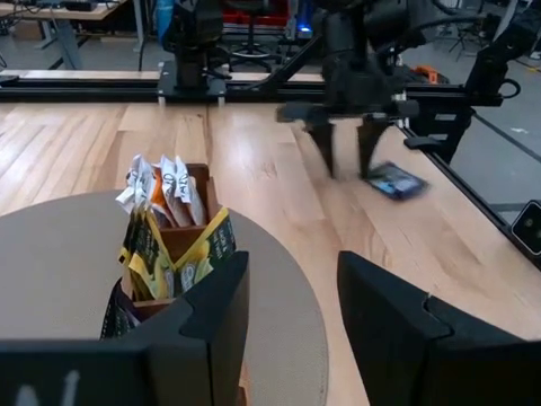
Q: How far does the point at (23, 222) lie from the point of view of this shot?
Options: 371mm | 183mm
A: 371mm
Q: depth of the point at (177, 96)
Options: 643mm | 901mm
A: 643mm
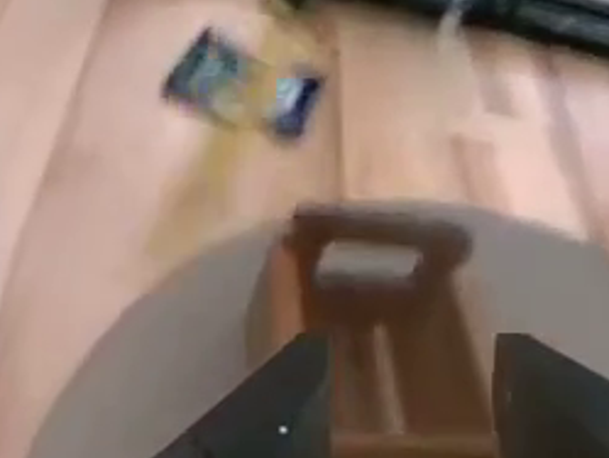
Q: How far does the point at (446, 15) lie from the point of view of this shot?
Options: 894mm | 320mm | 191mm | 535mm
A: 535mm
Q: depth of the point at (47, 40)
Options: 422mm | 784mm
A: 422mm
